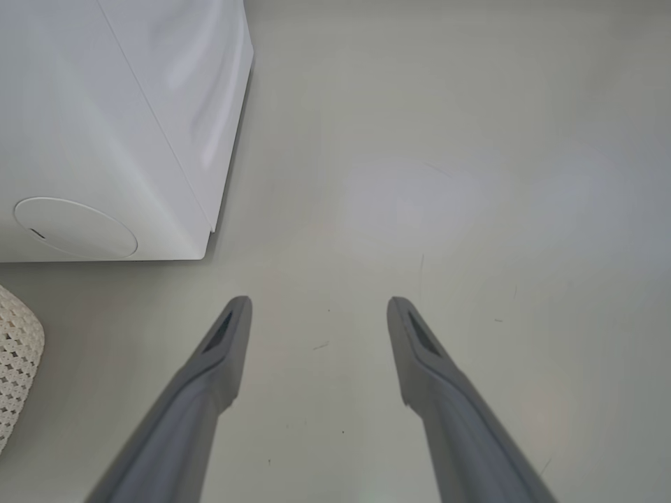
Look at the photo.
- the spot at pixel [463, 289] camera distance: 350 millimeters.
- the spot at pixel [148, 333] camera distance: 336 millimeters.
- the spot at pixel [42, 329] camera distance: 320 millimeters.
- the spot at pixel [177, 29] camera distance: 283 millimeters.
